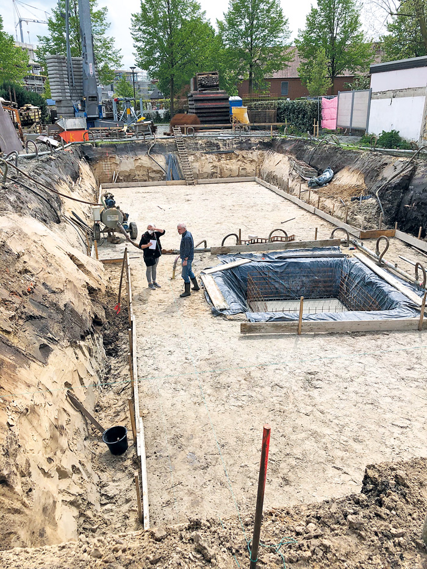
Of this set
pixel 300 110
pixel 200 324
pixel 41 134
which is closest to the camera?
pixel 200 324

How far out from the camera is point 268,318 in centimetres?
861

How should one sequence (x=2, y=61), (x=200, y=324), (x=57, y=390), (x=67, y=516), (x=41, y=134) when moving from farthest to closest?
(x=2, y=61) → (x=41, y=134) → (x=200, y=324) → (x=57, y=390) → (x=67, y=516)

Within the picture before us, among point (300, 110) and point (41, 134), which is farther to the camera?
point (300, 110)

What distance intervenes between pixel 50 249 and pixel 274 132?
2523 centimetres

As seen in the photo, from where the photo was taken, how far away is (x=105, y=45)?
1641 inches

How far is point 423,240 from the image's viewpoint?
41.5 ft

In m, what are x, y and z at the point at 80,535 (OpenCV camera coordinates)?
(-1.21, 2.29, 3.84)

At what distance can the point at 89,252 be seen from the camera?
11.6 meters

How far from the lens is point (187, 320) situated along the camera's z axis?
8.80m

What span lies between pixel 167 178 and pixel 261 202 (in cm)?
832

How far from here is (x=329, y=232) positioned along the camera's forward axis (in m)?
14.6

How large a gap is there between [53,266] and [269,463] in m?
4.74

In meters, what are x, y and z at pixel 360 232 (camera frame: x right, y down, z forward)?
(4.68, -1.67, 13.41)

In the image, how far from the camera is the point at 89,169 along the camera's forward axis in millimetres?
23422

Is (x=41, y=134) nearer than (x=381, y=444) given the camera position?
No

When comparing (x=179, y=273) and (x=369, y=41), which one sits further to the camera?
(x=369, y=41)

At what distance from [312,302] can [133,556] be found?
363 inches

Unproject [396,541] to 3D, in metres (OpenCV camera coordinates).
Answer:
(1.54, 2.16, 3.54)

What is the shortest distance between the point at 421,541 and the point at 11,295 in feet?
17.7

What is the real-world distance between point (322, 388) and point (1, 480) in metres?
4.66

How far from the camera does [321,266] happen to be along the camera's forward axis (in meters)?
11.7

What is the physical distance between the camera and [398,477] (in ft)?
13.5
